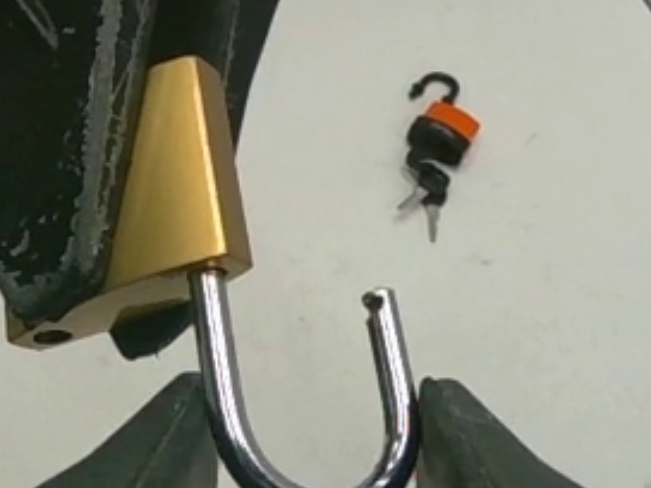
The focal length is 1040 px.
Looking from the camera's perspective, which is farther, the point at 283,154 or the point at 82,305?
the point at 283,154

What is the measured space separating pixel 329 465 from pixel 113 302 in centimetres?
51.2

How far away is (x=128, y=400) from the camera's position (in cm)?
63.3

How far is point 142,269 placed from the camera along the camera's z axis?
13.4 cm

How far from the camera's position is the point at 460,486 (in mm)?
99

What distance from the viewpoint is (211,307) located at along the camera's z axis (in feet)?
0.433

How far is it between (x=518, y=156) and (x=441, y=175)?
79 mm

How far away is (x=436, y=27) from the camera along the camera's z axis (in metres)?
0.877

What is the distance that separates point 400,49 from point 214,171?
0.735 metres

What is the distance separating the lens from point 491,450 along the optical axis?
0.366 ft

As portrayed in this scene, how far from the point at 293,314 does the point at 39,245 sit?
558mm

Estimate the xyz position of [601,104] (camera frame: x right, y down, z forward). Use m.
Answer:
(0.229, -0.116, 0.862)

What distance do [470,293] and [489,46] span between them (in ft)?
0.828

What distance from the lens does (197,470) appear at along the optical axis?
10.3 cm

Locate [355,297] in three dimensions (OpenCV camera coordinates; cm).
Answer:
(2.1, 3.7, 70.7)

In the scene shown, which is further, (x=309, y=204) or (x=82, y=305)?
(x=309, y=204)

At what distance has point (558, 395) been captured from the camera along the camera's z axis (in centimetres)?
69.3

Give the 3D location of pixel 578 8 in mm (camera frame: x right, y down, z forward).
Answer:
(225, -209, 927)

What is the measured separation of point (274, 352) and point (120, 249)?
540mm

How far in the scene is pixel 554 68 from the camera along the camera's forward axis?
2.876 feet
